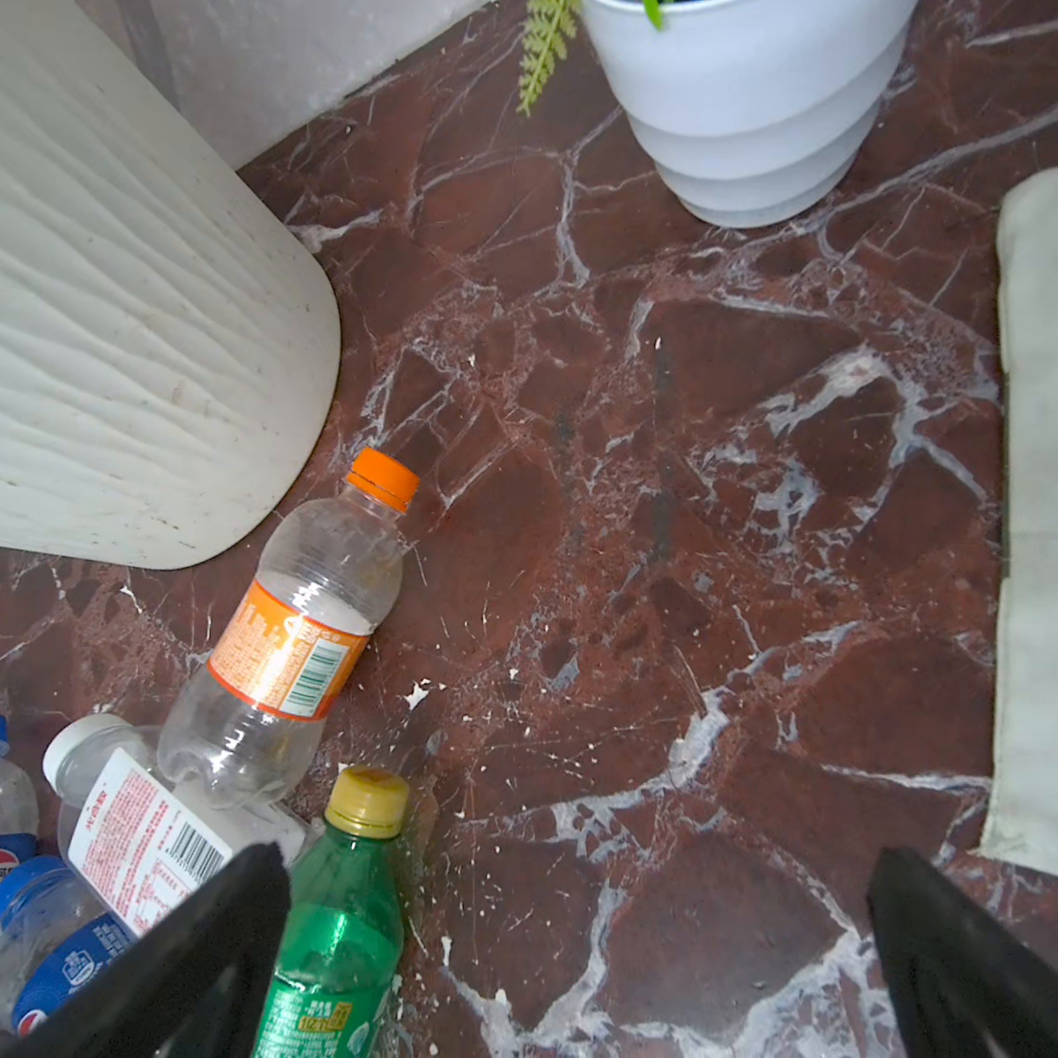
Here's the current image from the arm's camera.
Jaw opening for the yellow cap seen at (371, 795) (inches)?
approx. 1.1 in

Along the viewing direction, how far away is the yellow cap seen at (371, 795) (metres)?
approx. 0.235 m

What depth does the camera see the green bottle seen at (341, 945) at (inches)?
approx. 8.6 in

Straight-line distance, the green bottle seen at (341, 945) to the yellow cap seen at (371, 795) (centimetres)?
approx. 4.8 cm

